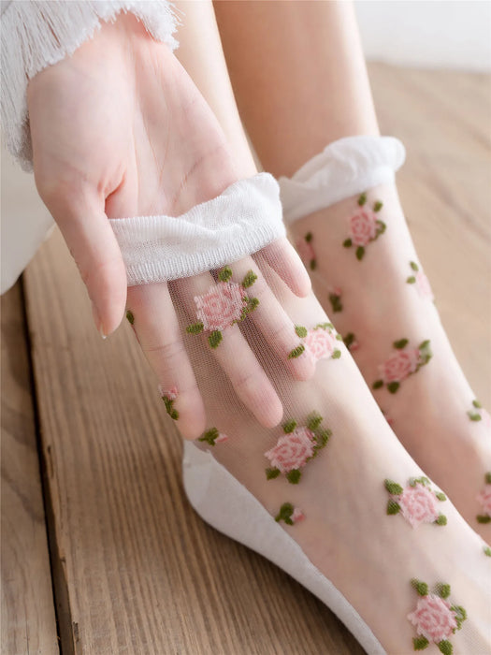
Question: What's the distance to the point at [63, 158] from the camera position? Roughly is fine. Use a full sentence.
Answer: Seen from the camera, the point at [63, 158] lies at a depth of 18 in.

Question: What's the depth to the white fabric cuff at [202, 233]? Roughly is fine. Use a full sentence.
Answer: Relative to the camera, the white fabric cuff at [202, 233] sits at a depth of 19 in.

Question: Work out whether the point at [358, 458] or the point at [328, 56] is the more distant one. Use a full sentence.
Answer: Between the point at [358, 458] and the point at [328, 56], the more distant from the lens is the point at [328, 56].

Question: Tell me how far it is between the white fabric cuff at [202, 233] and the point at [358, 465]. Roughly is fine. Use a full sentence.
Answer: The distance from the white fabric cuff at [202, 233] to the point at [358, 465] is 5 in.

